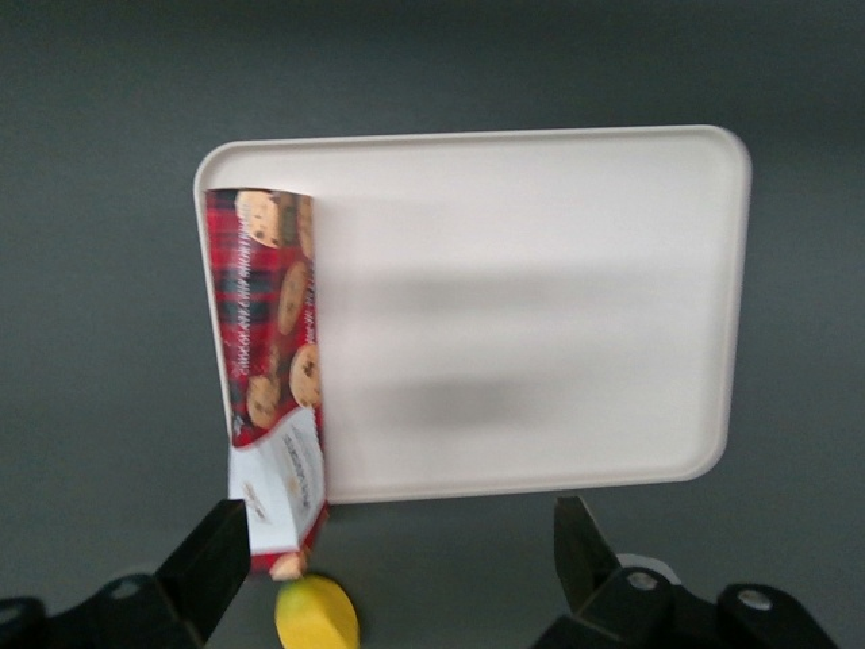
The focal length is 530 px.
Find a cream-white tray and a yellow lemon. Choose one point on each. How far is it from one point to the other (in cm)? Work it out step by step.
Cream-white tray: pixel (539, 310), depth ≈ 38.2 cm
Yellow lemon: pixel (315, 615), depth ≈ 40.2 cm
Difference in the image plane ≈ 28.9 cm
Depth difference = 40.2 - 38.2 = 2.0 cm
Straight-line distance = √(difference in the image plane² + depth difference²) = √(28.9² + 2.0²) = 29.0 cm
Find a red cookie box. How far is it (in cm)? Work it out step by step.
Position in the image: (270, 352)
Edge pixels: (256, 188), (276, 567)
Size in the image = √((276 - 256)² + (567 - 188)²) = 380 px
True size ≈ 22.0 cm
Distance = focal length · true size / size in the image = 530 · 22.0 / 380 = 30.7 cm
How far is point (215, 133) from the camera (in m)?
0.347
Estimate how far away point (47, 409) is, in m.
0.384
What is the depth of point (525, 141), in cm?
35.6
